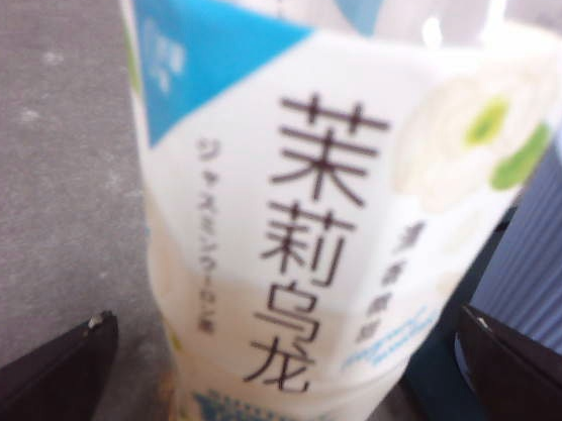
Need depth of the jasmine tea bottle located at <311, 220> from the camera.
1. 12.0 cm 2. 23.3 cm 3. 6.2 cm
3. 6.2 cm
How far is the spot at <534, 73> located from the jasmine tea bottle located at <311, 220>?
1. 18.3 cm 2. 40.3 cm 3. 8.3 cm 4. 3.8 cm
4. 3.8 cm
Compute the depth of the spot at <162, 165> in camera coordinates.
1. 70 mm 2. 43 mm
1. 70 mm
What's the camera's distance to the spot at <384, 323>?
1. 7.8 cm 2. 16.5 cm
1. 7.8 cm
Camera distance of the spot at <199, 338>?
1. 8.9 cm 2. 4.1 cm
1. 8.9 cm
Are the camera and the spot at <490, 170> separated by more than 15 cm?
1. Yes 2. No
2. No
